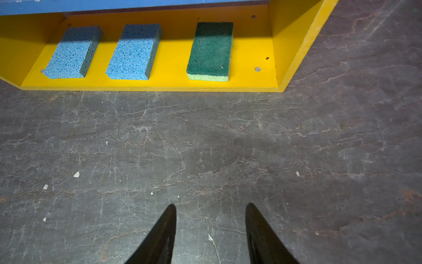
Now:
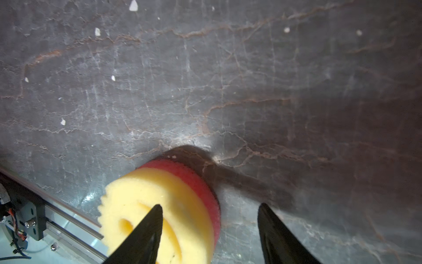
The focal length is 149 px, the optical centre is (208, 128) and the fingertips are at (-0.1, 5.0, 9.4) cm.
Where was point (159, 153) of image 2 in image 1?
out of view
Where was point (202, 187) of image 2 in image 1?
out of view
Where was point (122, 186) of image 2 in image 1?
out of view
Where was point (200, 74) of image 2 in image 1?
[107, 216]
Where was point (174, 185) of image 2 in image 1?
out of view
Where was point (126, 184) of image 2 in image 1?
out of view
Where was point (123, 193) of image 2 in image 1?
out of view
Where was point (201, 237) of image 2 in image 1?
out of view
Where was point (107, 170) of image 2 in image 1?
out of view
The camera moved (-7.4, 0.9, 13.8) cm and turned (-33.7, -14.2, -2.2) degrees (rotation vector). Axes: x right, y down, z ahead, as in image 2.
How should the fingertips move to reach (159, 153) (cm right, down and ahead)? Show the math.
In image 1: out of view, so can't triangulate
Estimated depth: about 14.4 cm
Right of the camera = (x - centre x) * depth / focal length = (159 - 208) * 14.4 / 149 = -4.7 cm
Down from the camera = (y - centre y) * depth / focal length = (153 - 128) * 14.4 / 149 = 2.4 cm
Offset = (right, down, depth) - fingertips = (-4.7, 2.4, 14.4) - (-0.1, 5.0, 9.4) = (-4.6, -2.6, 5.0) cm
Between the fingers? no
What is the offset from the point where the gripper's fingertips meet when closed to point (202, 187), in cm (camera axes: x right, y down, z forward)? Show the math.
In image 1: out of view, so can't triangulate
Estimated depth: about 12.4 cm
Right of the camera: about -0.4 cm
Down from the camera: about 4.7 cm
Offset = (right, down, depth) - fingertips = (-0.4, 4.7, 12.4) - (-0.1, 5.0, 9.4) = (-0.3, -0.3, 3.0) cm
Between the fingers? no
